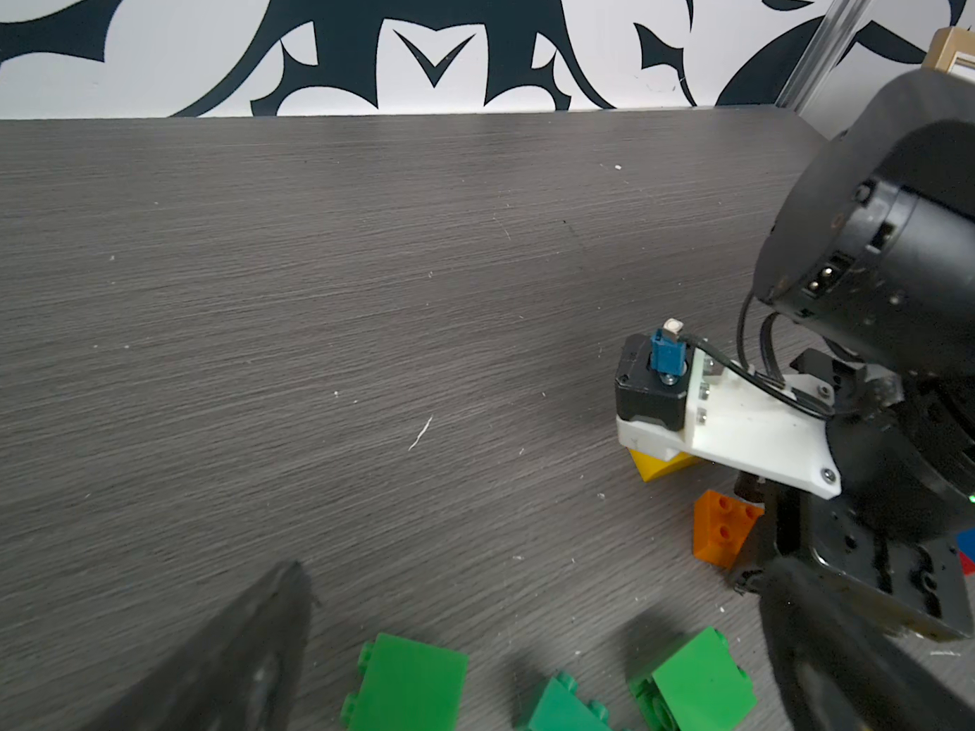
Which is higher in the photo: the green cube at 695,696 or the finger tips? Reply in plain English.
In the photo, the finger tips appear higher than the green cube at 695,696.
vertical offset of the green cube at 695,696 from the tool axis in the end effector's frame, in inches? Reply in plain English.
For the arm to point straight at the green cube at 695,696, its up/down shift in the gripper frame is 5.5 in down.
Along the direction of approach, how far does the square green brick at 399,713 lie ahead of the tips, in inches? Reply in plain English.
Along the tool axis, the square green brick at 399,713 sits beyond the tool tip by 1.4 in.
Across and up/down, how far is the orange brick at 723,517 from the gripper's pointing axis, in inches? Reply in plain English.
Aligning the claw with the orange brick at 723,517 in the gripper's own frame takes 4.5 in right and 5.1 in down.
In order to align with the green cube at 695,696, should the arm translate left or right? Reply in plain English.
In the photo, the green cube at 695,696 is found to the right of the gripper.
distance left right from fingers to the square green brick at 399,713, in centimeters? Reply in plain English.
Seen from the wrist camera, the square green brick at 399,713 is offset from the fingertips by 4.8 cm left.
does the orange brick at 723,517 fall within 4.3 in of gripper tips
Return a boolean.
False
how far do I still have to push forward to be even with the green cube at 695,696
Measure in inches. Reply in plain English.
Measured along the approach axis, the fingertips are short of the green cube at 695,696 by 2.0 in.
